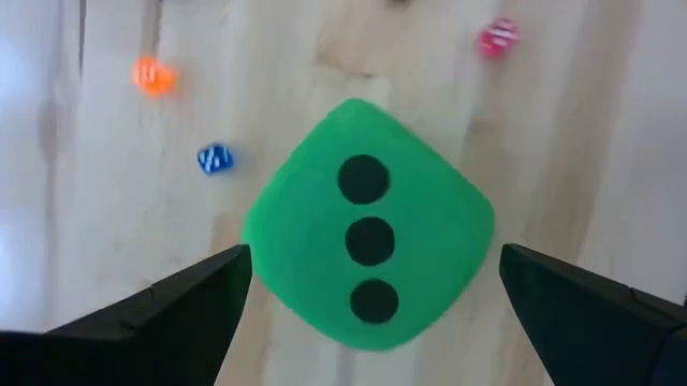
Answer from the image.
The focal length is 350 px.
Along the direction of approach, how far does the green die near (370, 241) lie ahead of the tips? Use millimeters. 7 mm
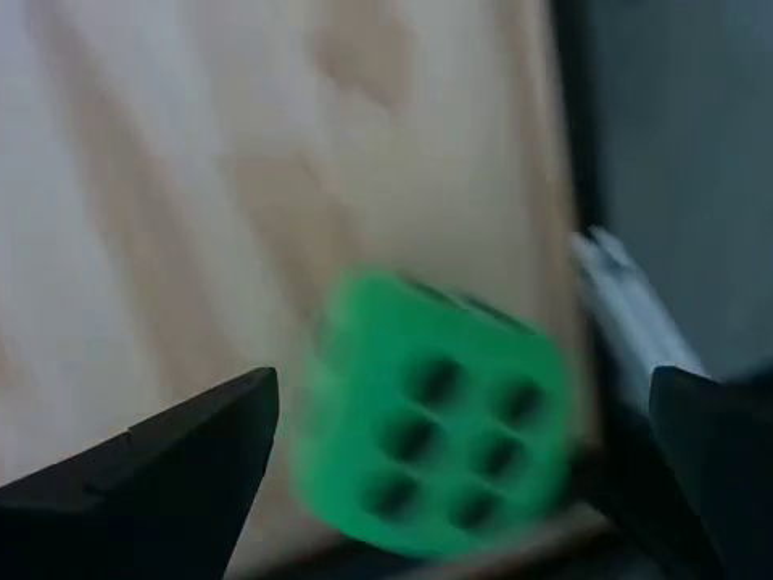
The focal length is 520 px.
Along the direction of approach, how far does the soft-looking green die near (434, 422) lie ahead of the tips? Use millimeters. 37 mm
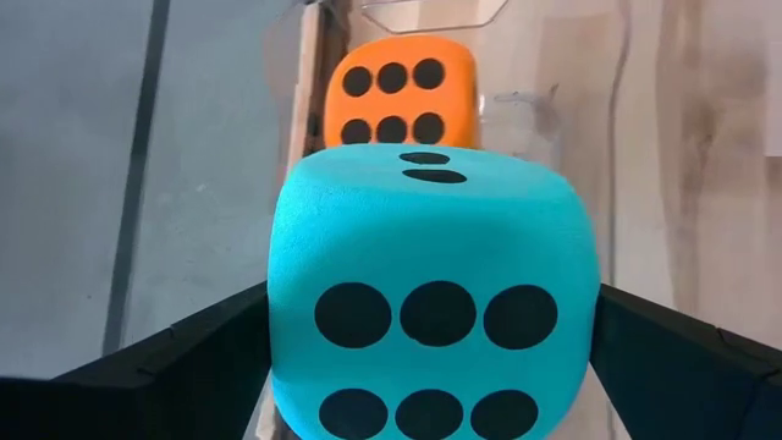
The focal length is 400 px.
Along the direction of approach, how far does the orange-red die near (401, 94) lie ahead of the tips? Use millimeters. 115 mm
